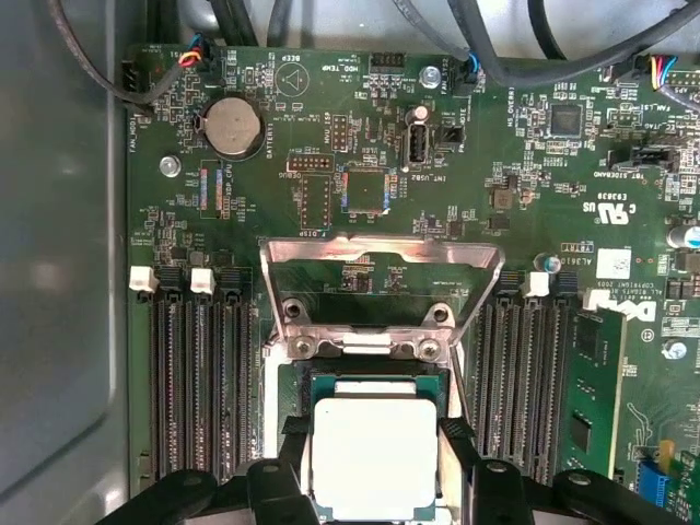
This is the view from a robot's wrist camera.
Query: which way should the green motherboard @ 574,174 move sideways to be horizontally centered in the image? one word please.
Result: left
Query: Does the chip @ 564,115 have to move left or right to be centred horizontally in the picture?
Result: left
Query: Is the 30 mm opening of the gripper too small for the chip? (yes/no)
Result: no
